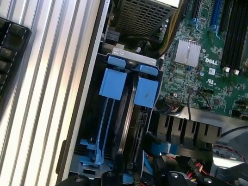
What's the z-distance of the green board located at 216,69 from the camera in millimetres? No need to be exact.
337
What depth would a depth sensor at the camera report for the point at 184,109 in millimetres? No need to be exact.
339
Quick one: depth of the disk located at 139,132 in millimetres? No need to be exact.
179
distance camera the point at 78,119
(Unit: millimetres) No need to be exact.
150
From the camera, how far is the point at 37,39 in millimetres? No need to be exact.
303
Give the depth of the point at 47,9 relative to the camera. (Unit: millimetres) No need to be exact.
306
